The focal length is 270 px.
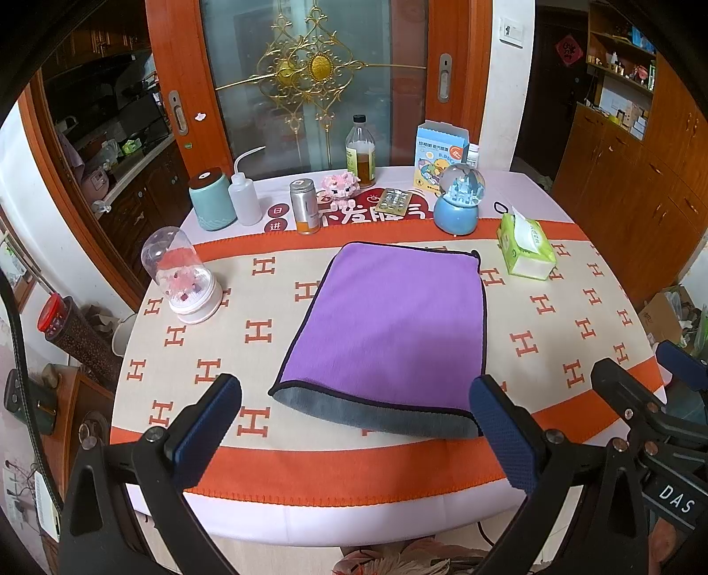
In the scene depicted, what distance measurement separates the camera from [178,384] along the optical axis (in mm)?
366

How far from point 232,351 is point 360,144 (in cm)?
54.5

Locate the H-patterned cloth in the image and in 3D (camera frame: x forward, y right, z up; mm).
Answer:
[261, 332], at (425, -148, -53)

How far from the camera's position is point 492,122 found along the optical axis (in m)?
0.649

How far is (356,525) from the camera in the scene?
0.813 ft

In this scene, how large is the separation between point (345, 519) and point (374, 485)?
5.9 centimetres

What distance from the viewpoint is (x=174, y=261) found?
14.06 inches

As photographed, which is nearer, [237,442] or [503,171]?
[237,442]

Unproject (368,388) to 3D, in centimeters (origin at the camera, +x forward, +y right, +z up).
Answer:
(35.8, 2.2, -12.1)

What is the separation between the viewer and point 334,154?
788mm

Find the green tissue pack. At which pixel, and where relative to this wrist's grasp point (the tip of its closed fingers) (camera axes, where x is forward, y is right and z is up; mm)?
(527, 250), offset (303, 331, 128)

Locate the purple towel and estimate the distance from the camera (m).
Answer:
[394,323], 0.420 m

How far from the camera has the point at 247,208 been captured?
0.573 meters

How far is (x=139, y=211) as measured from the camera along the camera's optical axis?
1178 millimetres

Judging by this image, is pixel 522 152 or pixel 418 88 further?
pixel 522 152

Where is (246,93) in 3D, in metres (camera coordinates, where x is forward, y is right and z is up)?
(0.568, -0.304, 0.592)

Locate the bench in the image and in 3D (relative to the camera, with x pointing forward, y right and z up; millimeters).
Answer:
(310, 518), at (254, -52, -270)

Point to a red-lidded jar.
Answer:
(51, 312)

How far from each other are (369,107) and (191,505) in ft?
3.256

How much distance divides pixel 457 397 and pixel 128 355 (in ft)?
1.952

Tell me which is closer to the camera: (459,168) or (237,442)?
(237,442)

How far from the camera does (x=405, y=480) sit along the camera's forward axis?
28.2 centimetres
